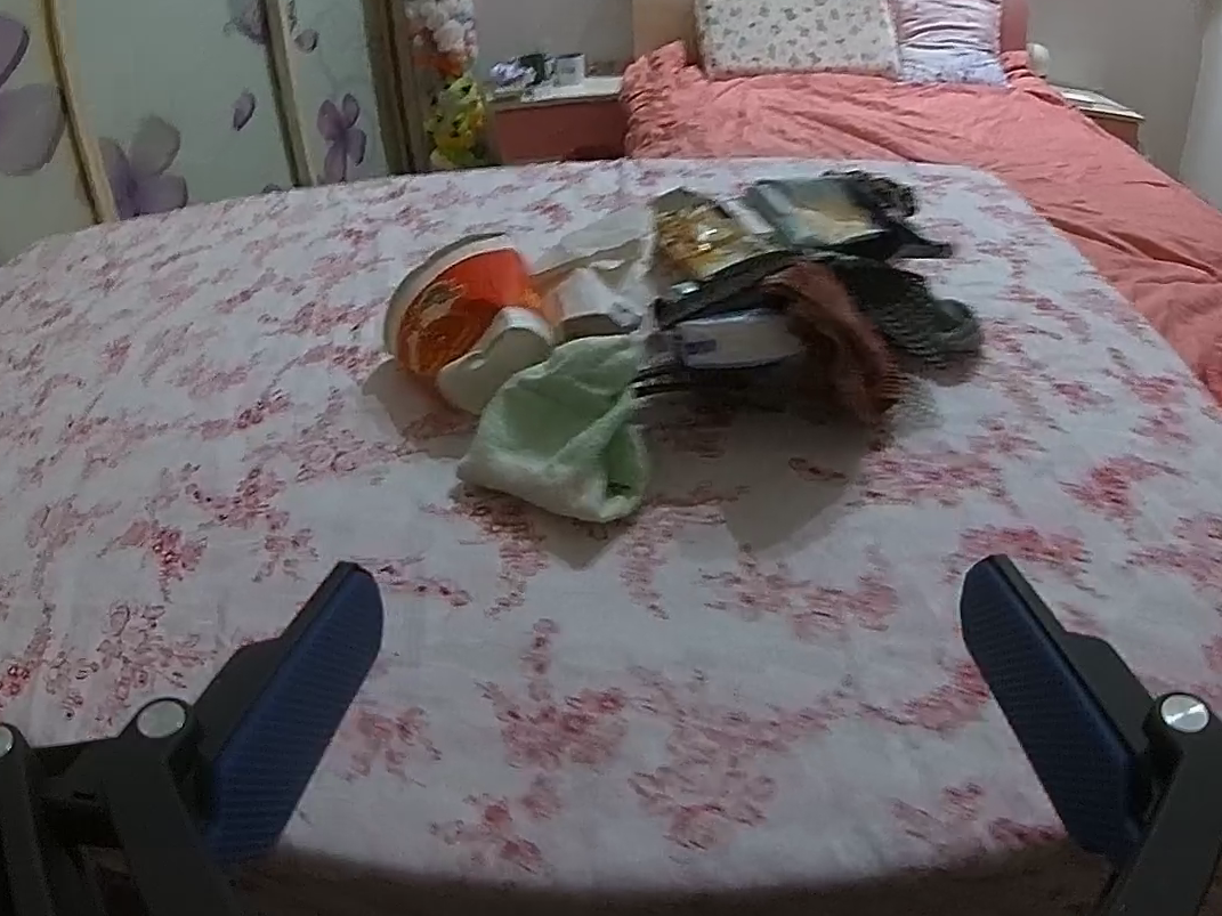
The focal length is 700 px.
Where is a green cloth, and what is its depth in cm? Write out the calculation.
Location: (565, 431)
Edges: (542, 509), (601, 337)
Span in pixels = √((601 - 542)² + (509 - 337)²) = 182 px
Real span ≈ 7.6 cm
Depth = focal length · real span / span in pixels = 700 · 7.6 / 182 = 29.2 cm
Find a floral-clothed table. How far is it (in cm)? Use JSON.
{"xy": [107, 502], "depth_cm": 26.7}
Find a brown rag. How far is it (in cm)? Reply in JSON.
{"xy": [838, 337], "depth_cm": 28.4}
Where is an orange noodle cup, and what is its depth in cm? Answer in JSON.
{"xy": [458, 315], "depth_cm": 33.2}
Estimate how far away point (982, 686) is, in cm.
20.8
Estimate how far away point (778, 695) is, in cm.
21.2
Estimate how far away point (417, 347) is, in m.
0.339
